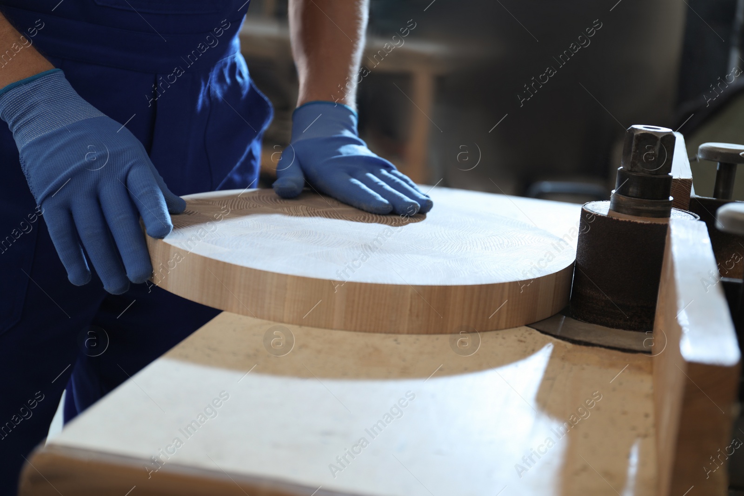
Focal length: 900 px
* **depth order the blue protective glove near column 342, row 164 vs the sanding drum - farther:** the blue protective glove
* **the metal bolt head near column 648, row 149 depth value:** 65.1 centimetres
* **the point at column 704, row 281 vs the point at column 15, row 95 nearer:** the point at column 704, row 281
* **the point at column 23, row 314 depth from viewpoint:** 86.7 centimetres
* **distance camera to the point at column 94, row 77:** 88.9 centimetres
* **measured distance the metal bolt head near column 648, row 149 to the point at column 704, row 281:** 15.1 centimetres
